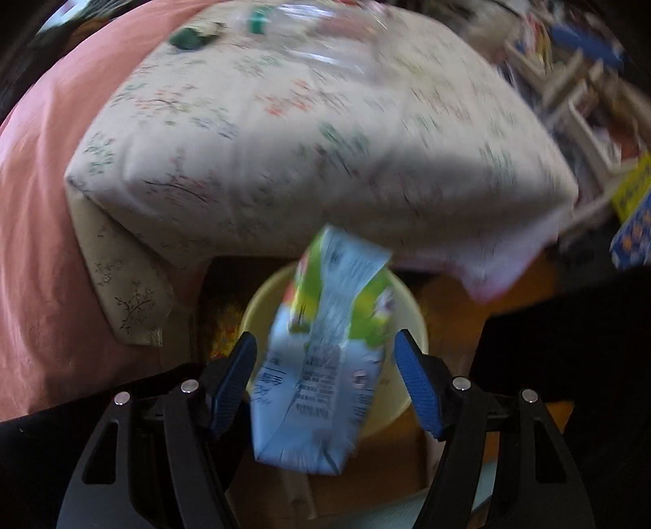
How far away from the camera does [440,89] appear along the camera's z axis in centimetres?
15.1

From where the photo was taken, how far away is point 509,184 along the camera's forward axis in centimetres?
12.8

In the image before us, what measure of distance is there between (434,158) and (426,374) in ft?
0.361

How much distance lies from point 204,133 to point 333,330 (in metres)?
0.118

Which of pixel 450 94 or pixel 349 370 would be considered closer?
pixel 349 370

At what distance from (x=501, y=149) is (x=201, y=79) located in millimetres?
223

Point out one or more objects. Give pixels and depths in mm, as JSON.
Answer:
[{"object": "blurred blue-green carton", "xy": [322, 366], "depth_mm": 103}, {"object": "yellow bin", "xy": [411, 313], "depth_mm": 272}]

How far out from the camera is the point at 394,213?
0.148 m

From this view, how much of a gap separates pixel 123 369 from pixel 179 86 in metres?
0.263

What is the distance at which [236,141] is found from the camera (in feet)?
0.344

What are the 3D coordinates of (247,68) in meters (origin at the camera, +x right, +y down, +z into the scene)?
(-0.056, -0.147, 0.129)

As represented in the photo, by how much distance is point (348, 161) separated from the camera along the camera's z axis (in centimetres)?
11.5

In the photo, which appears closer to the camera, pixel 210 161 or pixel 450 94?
pixel 210 161

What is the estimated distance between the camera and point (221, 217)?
5.20 inches

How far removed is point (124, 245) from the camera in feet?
0.534

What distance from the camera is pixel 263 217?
138 mm

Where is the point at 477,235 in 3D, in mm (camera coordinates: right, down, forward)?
(130, -32, 184)

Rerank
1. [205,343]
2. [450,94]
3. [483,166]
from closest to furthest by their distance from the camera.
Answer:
[483,166] < [450,94] < [205,343]
